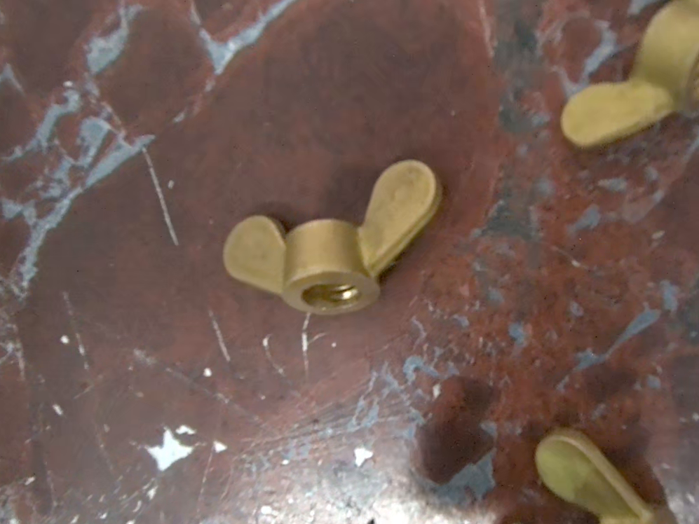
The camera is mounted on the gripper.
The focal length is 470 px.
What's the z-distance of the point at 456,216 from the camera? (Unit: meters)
About 0.099 meters from the camera.
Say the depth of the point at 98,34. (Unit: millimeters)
That's 126 millimeters.
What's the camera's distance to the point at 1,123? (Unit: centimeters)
14.0 centimeters.
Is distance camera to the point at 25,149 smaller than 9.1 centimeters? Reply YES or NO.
NO
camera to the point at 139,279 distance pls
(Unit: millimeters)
I'd say 130 millimeters.
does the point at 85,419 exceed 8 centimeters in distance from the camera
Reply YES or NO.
YES
